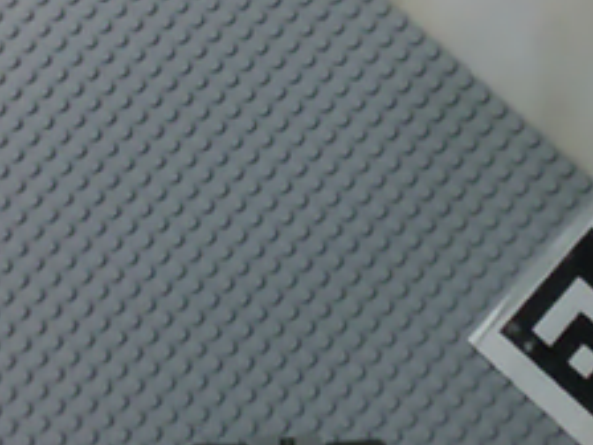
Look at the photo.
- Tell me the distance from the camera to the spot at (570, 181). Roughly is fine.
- 43 cm
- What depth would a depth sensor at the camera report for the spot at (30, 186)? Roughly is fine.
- 43 cm
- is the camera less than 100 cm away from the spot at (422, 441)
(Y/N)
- Y
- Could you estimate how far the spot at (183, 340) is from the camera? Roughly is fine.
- 43 cm
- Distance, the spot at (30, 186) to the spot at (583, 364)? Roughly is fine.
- 21 cm
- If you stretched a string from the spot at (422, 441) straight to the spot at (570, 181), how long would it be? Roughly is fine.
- 11 cm
